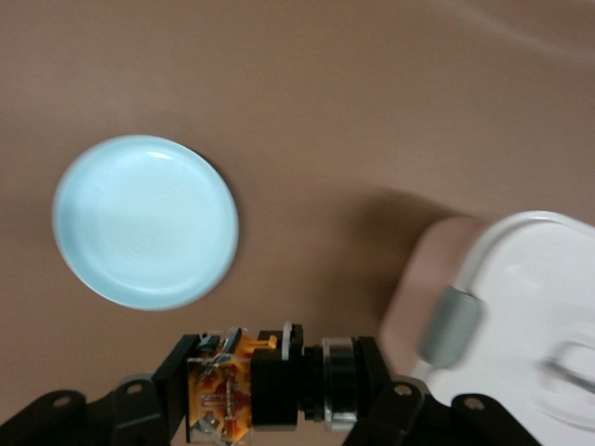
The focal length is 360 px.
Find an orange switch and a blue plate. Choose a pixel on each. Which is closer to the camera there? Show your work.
Orange switch: at (233, 385), depth ≈ 13.1 cm
Blue plate: at (144, 222), depth ≈ 39.0 cm
Comparison: 13.1 < 39.0
Closer: orange switch
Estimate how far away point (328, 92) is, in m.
0.392
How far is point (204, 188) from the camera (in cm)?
38.7
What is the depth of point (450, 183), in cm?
42.6
